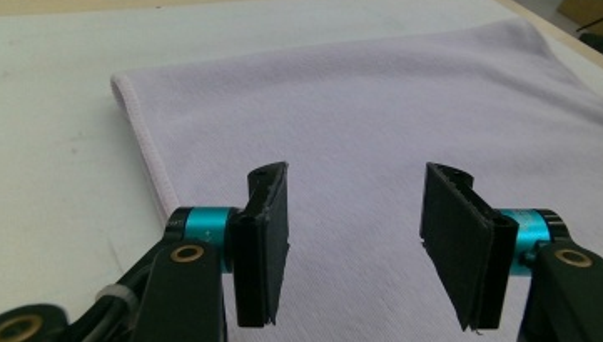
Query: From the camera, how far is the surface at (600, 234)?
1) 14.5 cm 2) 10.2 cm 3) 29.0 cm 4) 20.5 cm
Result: 4
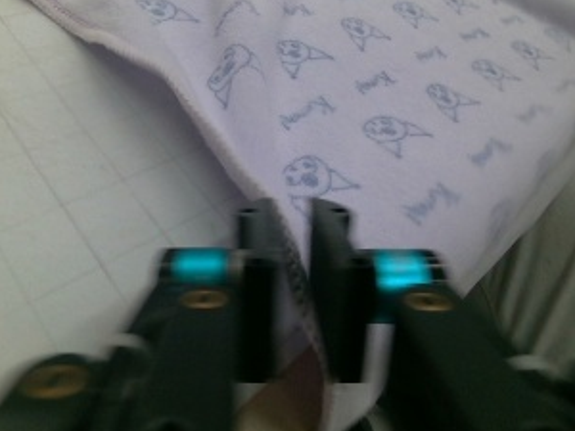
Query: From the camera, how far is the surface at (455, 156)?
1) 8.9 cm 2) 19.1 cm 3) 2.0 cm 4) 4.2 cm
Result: 2
